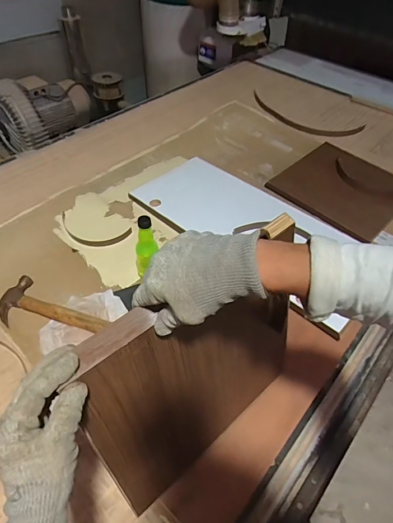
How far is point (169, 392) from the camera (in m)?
0.526
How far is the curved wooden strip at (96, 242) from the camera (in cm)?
105.7
